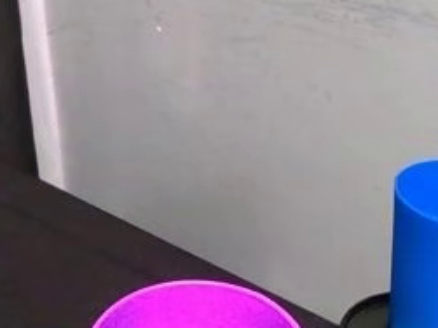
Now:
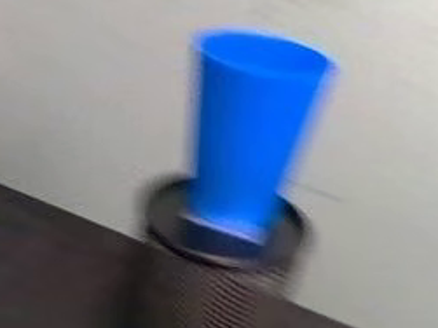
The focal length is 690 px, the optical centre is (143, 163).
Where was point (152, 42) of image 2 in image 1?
[357, 98]
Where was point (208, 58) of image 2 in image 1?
[403, 203]
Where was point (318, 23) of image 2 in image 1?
out of view
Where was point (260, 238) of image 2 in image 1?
out of view
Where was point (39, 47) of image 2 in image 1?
[243, 102]
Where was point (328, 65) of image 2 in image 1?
out of view
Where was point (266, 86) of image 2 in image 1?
out of view
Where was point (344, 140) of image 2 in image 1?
out of view
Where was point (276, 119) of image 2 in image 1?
out of view
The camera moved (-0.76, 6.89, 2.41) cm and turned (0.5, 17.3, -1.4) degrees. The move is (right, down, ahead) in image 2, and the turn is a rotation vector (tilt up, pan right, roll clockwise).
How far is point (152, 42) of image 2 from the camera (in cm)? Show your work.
Same point in image 1: (357, 98)
Lens distortion: small
With the camera's turn undone = (357, 98) rotated by (-0.5, -17.3, 1.4) degrees = (143, 109)
Shift in y = 109 - 42 = 67 px
Pixels from centre = 109 - 163 = -54 px
Depth = (focal length · move down - pixels from centre · move ahead) / shift = (690 · 6.89 - (-54) · 2.41) / 67 = (4754.1 - (-130.14)) / 67 = 4884.24 / 67 = 72.9 cm
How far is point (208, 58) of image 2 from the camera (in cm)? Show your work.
Same point in image 1: (403, 203)
Lens distortion: small
With the camera's turn undone = (403, 203) rotated by (-0.5, -17.3, 1.4) degrees = (182, 210)
Shift in y = 210 - 58 = 152 px
Pixels from centre = 210 - 163 = 47 px
Depth = (focal length · move down - pixels from centre · move ahead) / shift = (690 · 6.89 - 47 · 2.41) / 152 = (4754.1 - 113.27) / 152 = 4640.83 / 152 = 30.5 cm
